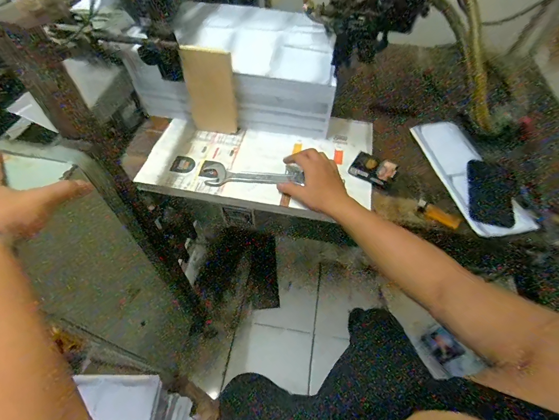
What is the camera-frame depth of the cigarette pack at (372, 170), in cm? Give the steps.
Edge pixels: (353, 160), (394, 179)
True size across the line of sight ≈ 9.5 cm
Apparent size = √((394 − 353)² + (179 − 160)²) = 45 px
Focal length ≈ 290 px
Distance from the camera = focal length × true size / apparent size = 290 × 9.5 / 45 = 61.2 cm
